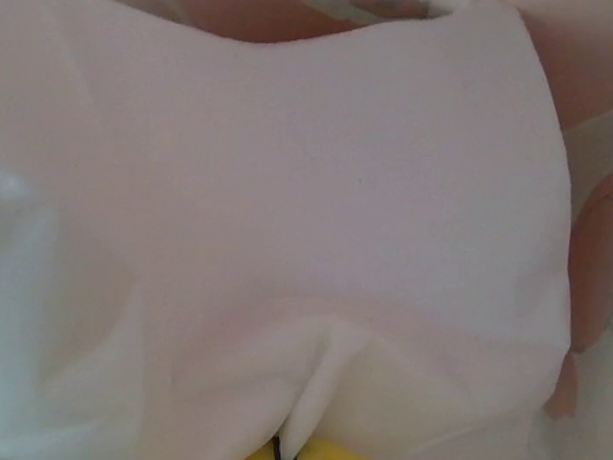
how far point (282, 391) from point (469, 82)
1. 6.9 cm
2. 25.5 cm
3. 10.7 cm
4. 16.5 cm
=> 1.
From the camera, how far is point (282, 391)?
1. 19.2 cm
2. 28.6 cm
3. 8.6 cm
4. 12.9 cm
=> 3.
Depth reading at point (469, 82)?
1. 6.5 cm
2. 11.0 cm
3. 3.9 cm
4. 2.3 cm
=> 2.
Is the separation between point (401, 225) and the camera under 20 cm?
1. No
2. Yes
=> 2.
In this picture, how far from the camera is point (422, 159)?
1. 10.6 cm
2. 21.8 cm
=> 1.
Compute the depth of point (292, 257) in camera coordinates.
1. 9.5 cm
2. 13.9 cm
=> 1.
Give me the range from the camera to point (508, 107).
1. 34.2 cm
2. 19.5 cm
3. 11.1 cm
=> 3.
